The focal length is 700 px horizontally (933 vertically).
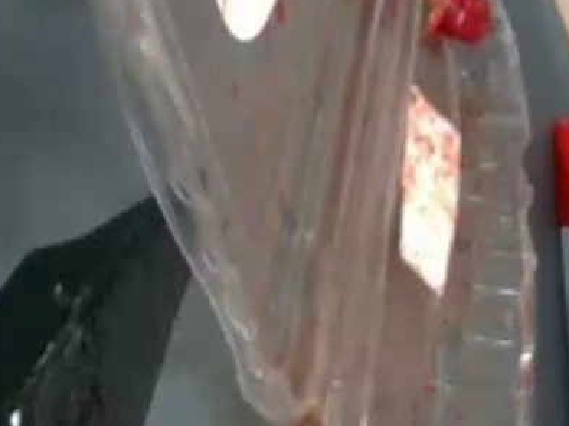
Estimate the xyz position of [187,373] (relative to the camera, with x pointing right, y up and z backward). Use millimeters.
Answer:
(-20, -27, -162)

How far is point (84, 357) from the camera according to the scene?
0.090 m

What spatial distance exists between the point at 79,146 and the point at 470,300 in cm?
14.1

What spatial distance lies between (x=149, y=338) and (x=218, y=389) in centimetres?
6.2

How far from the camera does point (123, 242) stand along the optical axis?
10.2 cm

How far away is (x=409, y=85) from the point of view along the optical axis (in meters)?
0.240

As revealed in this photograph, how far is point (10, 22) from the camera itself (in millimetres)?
144

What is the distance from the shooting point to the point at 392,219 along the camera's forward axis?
0.214 meters

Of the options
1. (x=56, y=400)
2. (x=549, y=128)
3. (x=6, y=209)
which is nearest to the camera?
(x=56, y=400)

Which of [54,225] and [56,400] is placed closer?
[56,400]

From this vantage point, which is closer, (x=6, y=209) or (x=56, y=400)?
(x=56, y=400)

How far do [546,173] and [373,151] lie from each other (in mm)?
225

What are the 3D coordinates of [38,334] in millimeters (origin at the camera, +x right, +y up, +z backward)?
(-28, -10, -87)

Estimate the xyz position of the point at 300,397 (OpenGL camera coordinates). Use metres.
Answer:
(0.005, -0.036, -0.182)

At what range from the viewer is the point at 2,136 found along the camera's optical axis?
139 millimetres

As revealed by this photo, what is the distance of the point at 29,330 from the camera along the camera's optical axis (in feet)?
0.287

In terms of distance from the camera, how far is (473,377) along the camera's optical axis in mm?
227

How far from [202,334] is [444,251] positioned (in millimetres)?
98

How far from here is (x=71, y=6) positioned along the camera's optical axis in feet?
0.511

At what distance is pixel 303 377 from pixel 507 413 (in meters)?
0.079

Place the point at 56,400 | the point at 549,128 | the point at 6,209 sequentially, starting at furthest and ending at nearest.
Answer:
the point at 549,128
the point at 6,209
the point at 56,400

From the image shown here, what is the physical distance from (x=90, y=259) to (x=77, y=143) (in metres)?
0.057
